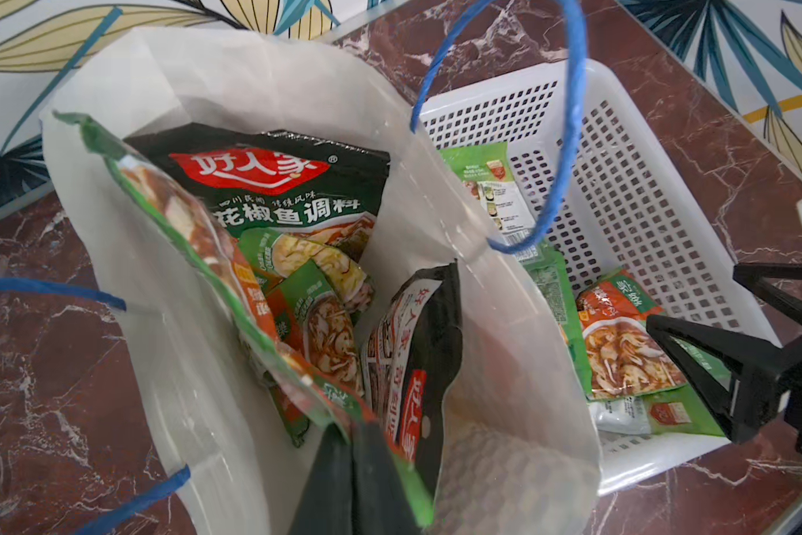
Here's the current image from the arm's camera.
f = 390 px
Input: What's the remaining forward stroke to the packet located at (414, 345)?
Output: Looks like 4.3 in.
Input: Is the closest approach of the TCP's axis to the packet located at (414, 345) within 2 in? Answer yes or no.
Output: No.
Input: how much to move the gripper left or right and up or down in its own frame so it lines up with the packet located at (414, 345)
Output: Shift 1.5 in to the right and 3.0 in down.
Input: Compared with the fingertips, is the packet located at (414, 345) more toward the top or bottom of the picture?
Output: The packet located at (414, 345) is closer to the top edge than the fingertips.
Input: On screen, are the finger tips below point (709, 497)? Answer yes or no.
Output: No.
